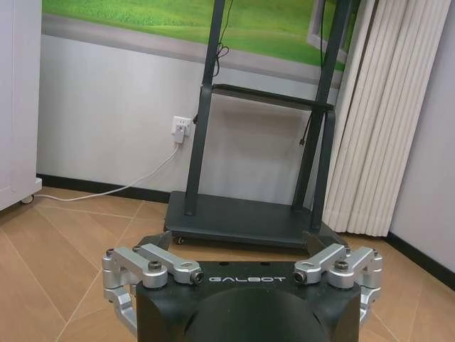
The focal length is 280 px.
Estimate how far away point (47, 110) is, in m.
1.28
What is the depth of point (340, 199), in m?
1.31
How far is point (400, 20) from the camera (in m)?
1.17
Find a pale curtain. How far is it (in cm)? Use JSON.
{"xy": [377, 120], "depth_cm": 125.7}
